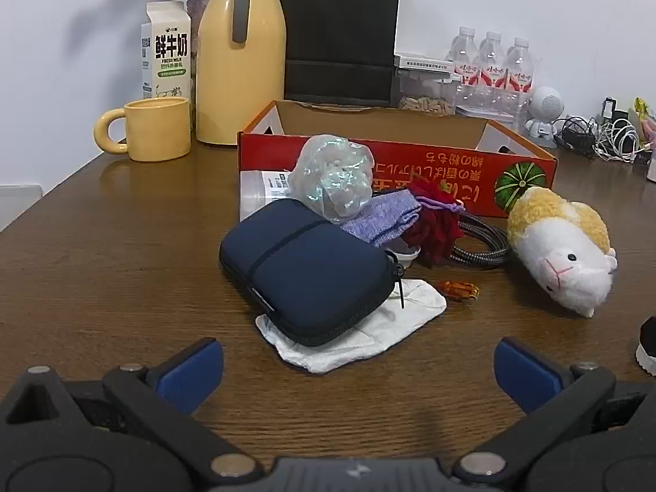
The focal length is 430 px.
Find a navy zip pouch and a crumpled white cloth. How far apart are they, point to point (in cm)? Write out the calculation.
Navy zip pouch: at (304, 270), depth ≈ 21.9 cm
Crumpled white cloth: at (355, 340), depth ≈ 22.8 cm
Gap in the image plane ≈ 4.7 cm
Depth gap = 22.8 − 21.9 = 0.9 cm
Straight-line distance = √(gap in the image plane² + depth gap²) = √(4.7² + 0.9²) = 4.8 cm
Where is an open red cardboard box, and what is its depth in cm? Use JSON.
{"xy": [476, 173], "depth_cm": 39.0}
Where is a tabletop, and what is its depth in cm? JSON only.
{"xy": [76, 266], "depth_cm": 28.4}
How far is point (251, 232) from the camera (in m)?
0.259
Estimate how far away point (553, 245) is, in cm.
26.0
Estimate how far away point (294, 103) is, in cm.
57.5
